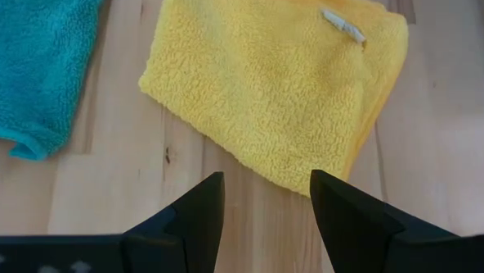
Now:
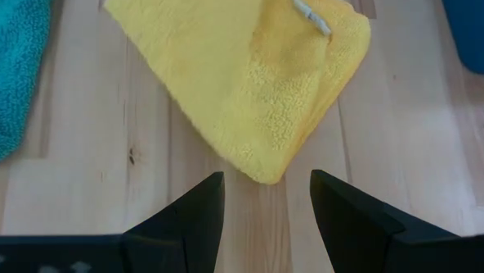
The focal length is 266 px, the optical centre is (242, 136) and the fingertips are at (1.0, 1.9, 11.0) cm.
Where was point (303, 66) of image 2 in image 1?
[343, 79]
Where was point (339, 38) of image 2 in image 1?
[376, 42]
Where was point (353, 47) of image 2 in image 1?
[393, 49]
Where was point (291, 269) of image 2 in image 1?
[320, 271]
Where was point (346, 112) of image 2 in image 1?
[382, 120]
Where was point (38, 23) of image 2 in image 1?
[87, 28]
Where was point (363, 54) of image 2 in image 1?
[404, 56]
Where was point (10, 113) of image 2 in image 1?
[60, 111]
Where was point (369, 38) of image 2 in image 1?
[408, 38]
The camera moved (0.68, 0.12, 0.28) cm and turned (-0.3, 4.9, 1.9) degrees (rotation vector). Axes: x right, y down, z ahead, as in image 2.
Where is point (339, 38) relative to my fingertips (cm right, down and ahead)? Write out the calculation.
Match in image 1: (376, 42)
Lens distortion: small
With the camera's turn undone = (376, 42) rotated by (0.3, -4.9, -1.9) degrees = (346, 40)
Disparity in x = 346 - 339 = 7 px, too small to triangulate
Depth by eye ≈ 18.9 cm
Right of the camera = (x - centre x) · depth / focal length = (339 - 242) · 18.9 / 266 = 6.9 cm
Down from the camera = (y - centre y) · depth / focal length = (38 - 136) · 18.9 / 266 = -7.0 cm
Offset = (right, down, depth) - fingertips = (6.9, -7.0, 18.9) - (1.0, 1.9, 11.0) = (5.9, -8.9, 7.9) cm
If I closed now, would that point be between the fingertips? no
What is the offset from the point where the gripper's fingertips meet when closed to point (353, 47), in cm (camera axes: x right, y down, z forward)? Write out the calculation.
Match in image 1: (393, 49)
Lens distortion: small
With the camera's turn undone = (393, 49) rotated by (0.3, -4.9, -1.9) degrees = (362, 47)
Disparity in x = 362 - 353 = 9 px, too small to triangulate
Depth by eye ≈ 19.2 cm
Right of the camera = (x - centre x) · depth / focal length = (353 - 242) · 19.2 / 266 = 8.0 cm
Down from the camera = (y - centre y) · depth / focal length = (47 - 136) · 19.2 / 266 = -6.4 cm
Offset = (right, down, depth) - fingertips = (8.0, -6.4, 19.2) - (1.0, 1.9, 11.0) = (7.0, -8.3, 8.2) cm
If I closed now, would that point be between the fingertips? no
